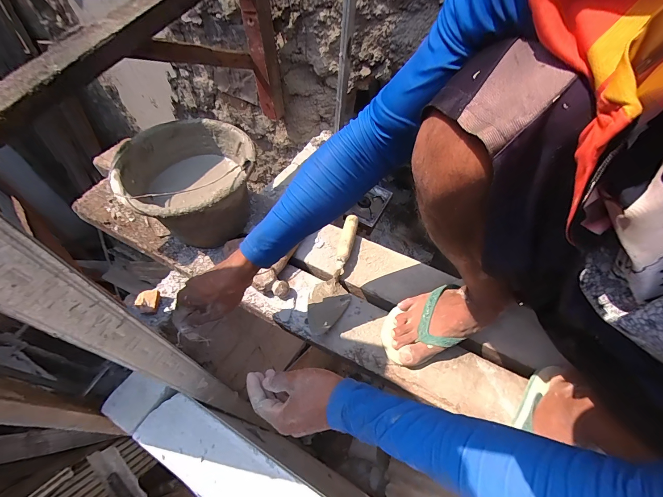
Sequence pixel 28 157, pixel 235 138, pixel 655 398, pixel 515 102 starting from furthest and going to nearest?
pixel 28 157 > pixel 235 138 > pixel 655 398 > pixel 515 102

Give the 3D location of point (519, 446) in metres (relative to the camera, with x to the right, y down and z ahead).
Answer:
(0.156, 0.164, 0.242)

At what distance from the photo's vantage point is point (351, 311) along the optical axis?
1.869ft

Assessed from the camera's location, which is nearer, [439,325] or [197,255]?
[439,325]

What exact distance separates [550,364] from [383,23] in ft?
2.62

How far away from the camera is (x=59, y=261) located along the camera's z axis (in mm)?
161

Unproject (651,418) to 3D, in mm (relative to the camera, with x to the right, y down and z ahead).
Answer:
(299, 159, 273)

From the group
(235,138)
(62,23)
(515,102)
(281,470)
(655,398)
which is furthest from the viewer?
(62,23)

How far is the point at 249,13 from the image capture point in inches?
29.22

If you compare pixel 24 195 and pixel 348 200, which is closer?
pixel 348 200

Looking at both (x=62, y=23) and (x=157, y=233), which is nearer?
(x=157, y=233)

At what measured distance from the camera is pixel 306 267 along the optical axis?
2.025 ft

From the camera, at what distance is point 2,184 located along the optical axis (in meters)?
1.92

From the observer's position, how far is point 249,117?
112.5 centimetres

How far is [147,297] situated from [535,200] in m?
0.65

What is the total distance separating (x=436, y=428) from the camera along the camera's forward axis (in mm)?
276

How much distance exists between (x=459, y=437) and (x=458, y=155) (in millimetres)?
243

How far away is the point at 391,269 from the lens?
0.62 m

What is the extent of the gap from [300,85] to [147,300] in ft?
2.47

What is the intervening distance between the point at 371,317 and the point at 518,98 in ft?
1.48

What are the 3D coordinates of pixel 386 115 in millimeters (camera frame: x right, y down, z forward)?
(58, -140, 305)

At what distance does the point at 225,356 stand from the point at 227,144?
65.9cm

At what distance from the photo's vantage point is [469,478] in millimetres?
241
